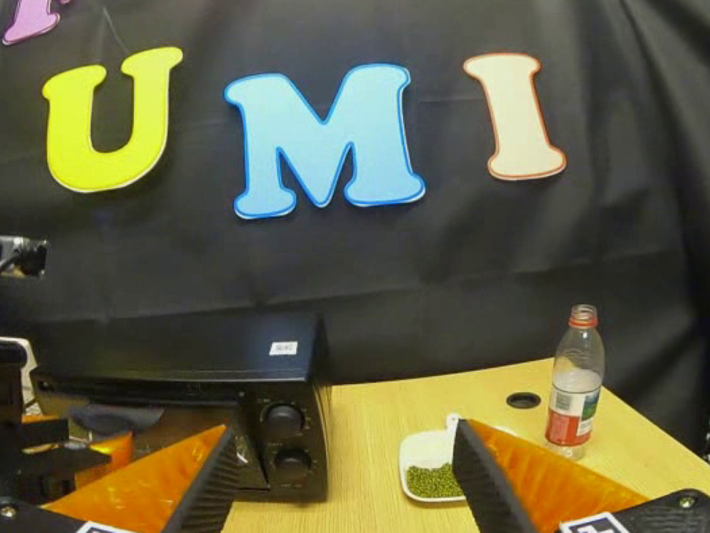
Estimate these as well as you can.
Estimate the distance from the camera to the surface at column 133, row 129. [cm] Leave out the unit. 70.6
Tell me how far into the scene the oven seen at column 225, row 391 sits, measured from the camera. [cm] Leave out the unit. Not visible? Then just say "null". 38.0
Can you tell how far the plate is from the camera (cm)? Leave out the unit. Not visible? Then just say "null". 43.4
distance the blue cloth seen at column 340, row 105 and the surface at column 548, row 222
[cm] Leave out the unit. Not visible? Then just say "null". null
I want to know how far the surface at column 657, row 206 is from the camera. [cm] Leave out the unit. 74.5
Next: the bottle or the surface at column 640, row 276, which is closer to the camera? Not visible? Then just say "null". bottle
